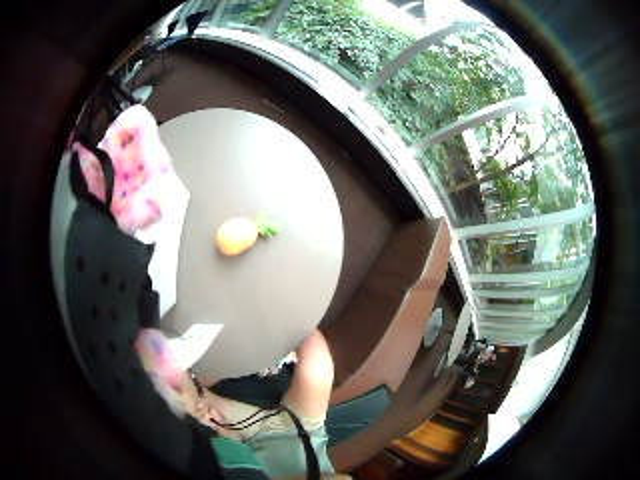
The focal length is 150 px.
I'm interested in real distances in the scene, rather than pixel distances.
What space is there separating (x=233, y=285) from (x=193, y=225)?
20.2 centimetres

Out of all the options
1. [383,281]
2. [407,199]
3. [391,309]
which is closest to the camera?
[391,309]

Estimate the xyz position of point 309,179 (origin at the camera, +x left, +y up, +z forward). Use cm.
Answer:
(5.5, 18.3, 50.8)

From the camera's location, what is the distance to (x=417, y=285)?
0.77m

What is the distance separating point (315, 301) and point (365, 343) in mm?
515

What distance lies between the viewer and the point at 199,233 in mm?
337

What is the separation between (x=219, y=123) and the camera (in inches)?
14.57

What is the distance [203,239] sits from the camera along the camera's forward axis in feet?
1.12

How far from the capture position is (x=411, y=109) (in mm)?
896

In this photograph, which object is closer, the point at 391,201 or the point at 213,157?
the point at 213,157

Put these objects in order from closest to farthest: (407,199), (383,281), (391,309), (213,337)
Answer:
1. (213,337)
2. (391,309)
3. (383,281)
4. (407,199)

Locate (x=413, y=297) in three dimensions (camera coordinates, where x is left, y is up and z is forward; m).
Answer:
(-0.522, -0.390, 0.772)

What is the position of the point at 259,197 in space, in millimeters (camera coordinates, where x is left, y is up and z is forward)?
(198, 103, 425)

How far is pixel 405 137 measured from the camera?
112.9 centimetres

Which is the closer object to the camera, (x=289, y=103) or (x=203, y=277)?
(x=203, y=277)

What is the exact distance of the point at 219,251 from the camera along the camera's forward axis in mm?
359

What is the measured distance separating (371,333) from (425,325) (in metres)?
0.47

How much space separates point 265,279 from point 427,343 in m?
2.57

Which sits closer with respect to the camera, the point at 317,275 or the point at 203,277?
the point at 203,277

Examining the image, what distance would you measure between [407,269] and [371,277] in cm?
30.8

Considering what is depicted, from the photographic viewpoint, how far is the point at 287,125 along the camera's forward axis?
3.452 ft

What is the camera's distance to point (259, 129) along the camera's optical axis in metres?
0.44

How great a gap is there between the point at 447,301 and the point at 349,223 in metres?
2.34
